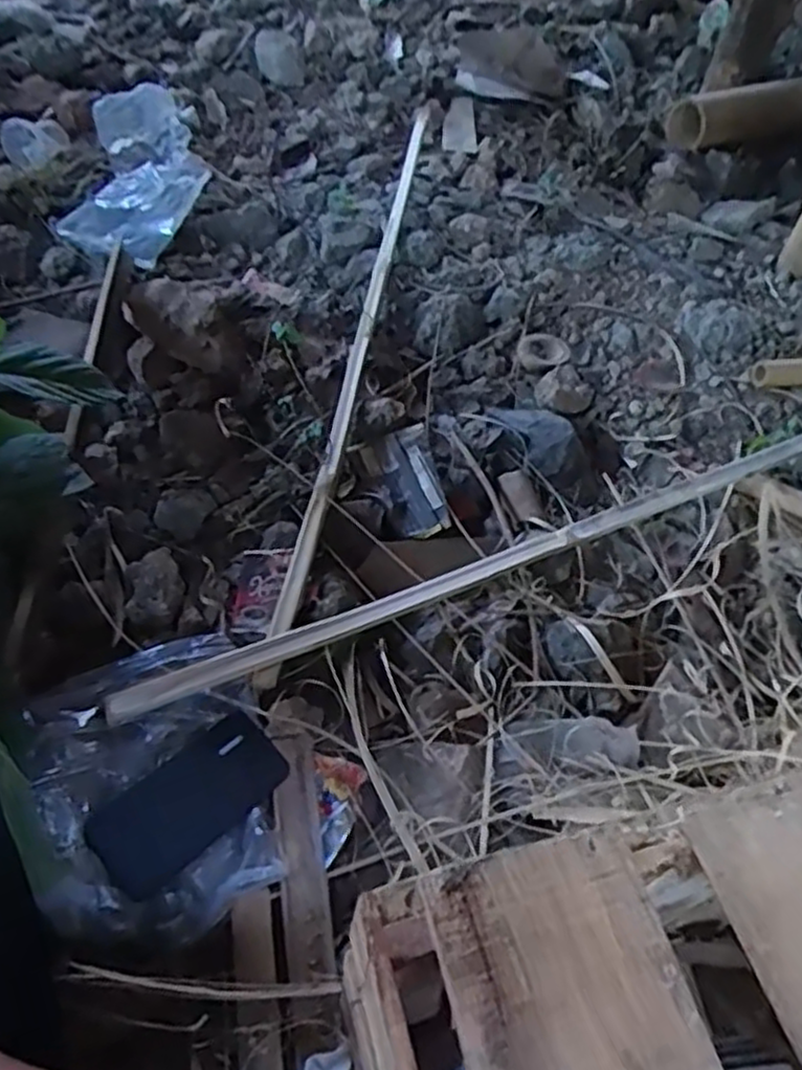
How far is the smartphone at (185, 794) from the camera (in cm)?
63.0
